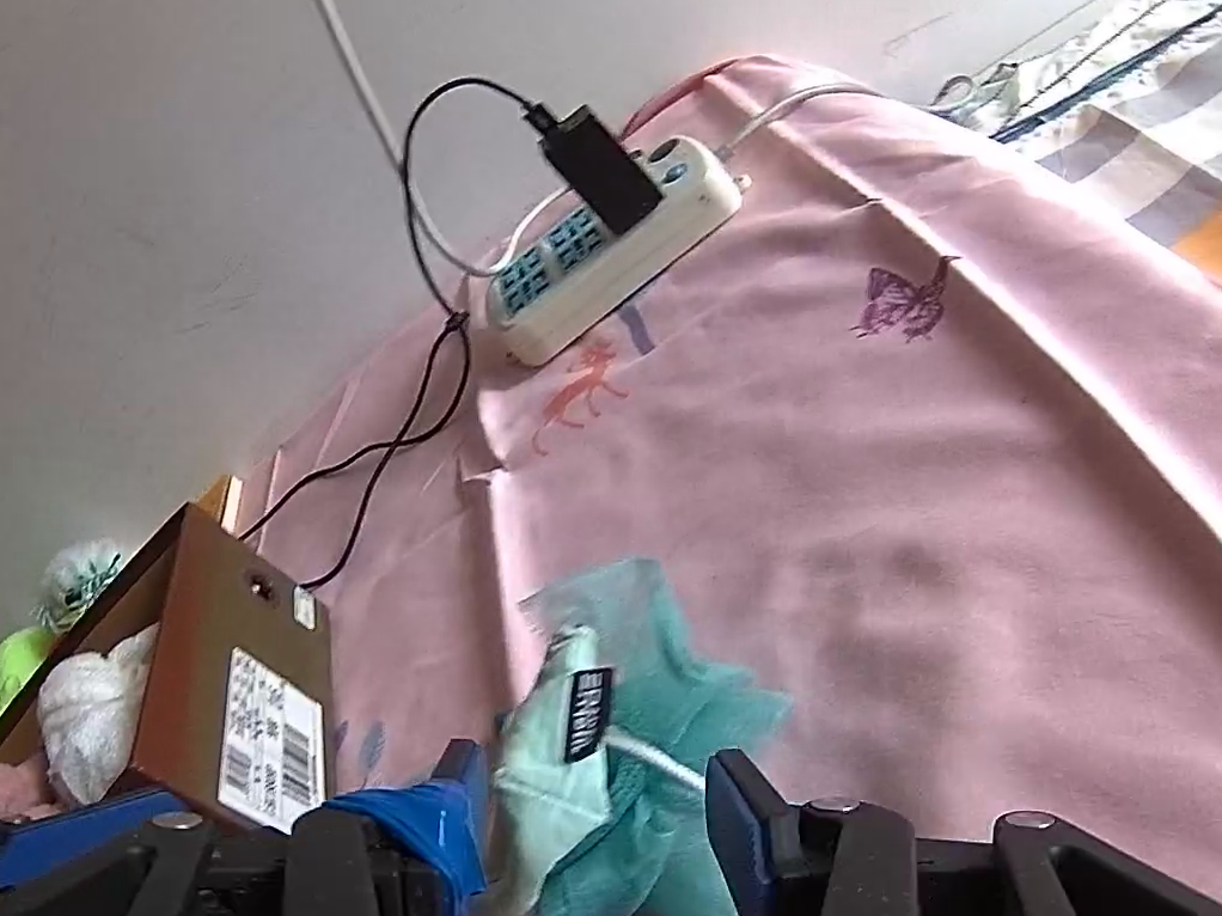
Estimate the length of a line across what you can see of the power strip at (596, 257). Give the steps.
True size ≈ 16.1 cm
Edge pixels: (500, 334), (719, 161)
Size in the image = √((719 - 500)² + (334 - 161)²) = 279 px
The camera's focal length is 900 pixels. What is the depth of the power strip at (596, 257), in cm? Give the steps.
Depth = focal length · true size / size in the image = 900 · 16.1 / 279 = 51.9 cm
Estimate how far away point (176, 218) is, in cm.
62.2
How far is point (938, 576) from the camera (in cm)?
27.0
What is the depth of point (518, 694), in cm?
35.6
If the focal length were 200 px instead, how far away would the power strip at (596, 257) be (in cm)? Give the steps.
Depth = focal length · true size / size in the image = 200 · 16.1 / 279 = 11.5 cm
